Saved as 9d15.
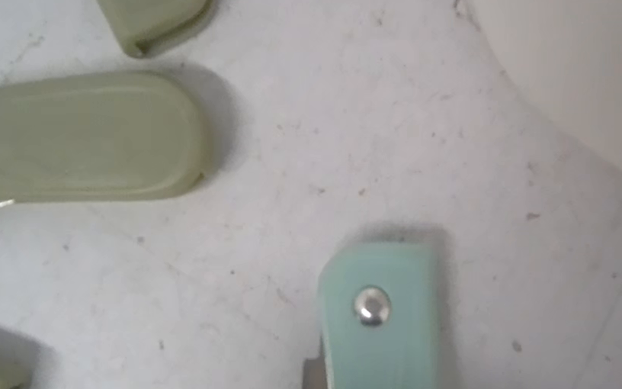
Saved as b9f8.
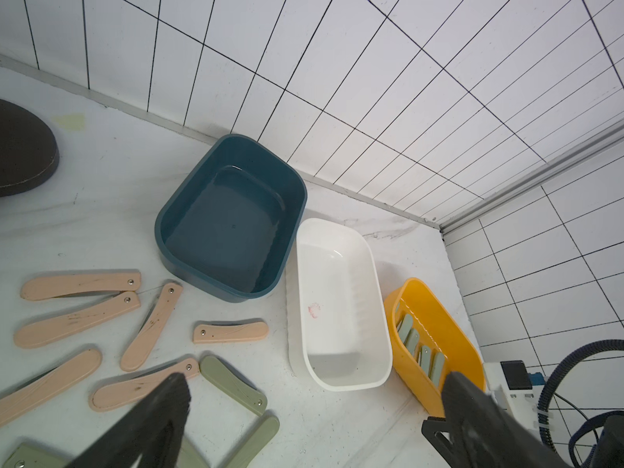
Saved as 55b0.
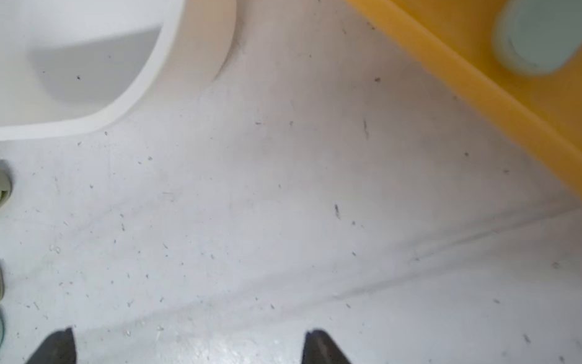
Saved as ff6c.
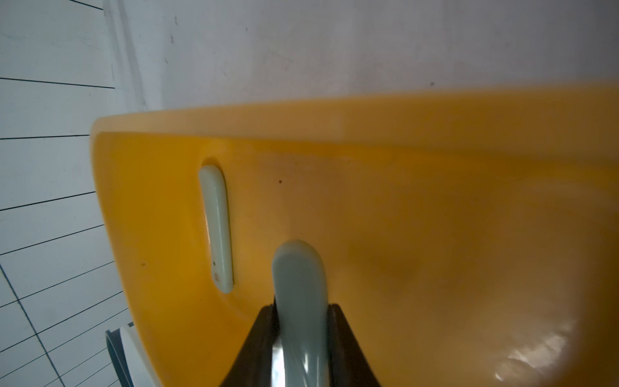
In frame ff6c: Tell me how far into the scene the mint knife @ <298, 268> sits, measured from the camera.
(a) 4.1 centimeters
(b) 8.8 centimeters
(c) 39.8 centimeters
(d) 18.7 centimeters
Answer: (b)
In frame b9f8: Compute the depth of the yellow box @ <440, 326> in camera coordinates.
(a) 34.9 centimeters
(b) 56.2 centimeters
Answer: (b)
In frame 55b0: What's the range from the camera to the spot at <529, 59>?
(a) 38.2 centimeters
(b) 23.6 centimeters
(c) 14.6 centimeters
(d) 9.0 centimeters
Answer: (c)
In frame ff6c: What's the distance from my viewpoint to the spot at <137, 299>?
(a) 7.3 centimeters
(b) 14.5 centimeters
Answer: (b)
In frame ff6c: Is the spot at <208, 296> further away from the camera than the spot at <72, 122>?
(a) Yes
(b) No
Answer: (b)
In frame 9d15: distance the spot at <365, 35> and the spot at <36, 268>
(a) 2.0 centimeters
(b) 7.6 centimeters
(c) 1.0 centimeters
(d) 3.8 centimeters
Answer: (b)
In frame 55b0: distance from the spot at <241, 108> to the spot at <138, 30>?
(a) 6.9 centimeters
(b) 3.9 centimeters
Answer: (a)
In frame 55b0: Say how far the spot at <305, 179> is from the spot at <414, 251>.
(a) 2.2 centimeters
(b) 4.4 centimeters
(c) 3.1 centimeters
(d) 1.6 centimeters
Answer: (b)
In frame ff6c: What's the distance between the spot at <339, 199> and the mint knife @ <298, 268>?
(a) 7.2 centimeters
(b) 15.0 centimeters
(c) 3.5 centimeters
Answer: (c)
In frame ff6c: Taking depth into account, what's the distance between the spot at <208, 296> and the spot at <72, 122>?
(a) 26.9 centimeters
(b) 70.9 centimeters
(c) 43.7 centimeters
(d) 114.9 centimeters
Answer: (a)
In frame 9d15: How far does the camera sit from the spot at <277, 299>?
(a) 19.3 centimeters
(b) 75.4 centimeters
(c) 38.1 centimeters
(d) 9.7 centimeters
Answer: (d)
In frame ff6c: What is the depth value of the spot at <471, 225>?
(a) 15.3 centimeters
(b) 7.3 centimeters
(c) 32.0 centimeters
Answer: (b)
